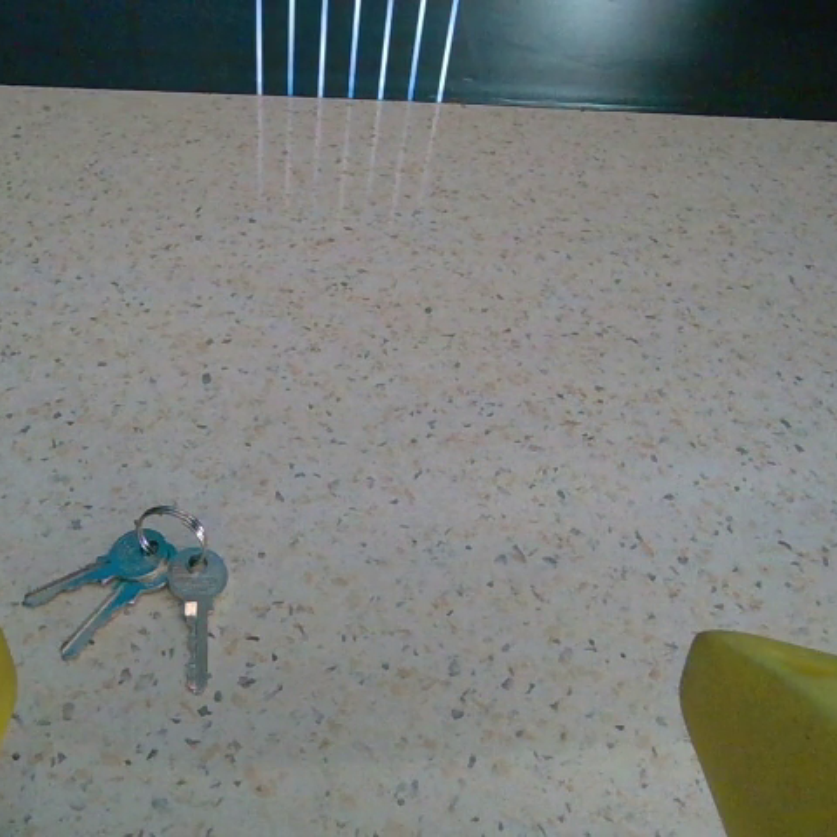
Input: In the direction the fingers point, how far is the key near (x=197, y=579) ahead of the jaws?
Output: approx. 7.9 centimeters
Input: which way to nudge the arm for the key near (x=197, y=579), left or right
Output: left
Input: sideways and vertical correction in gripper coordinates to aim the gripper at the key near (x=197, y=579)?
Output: left: 4.1 centimeters, then down: 5.3 centimeters
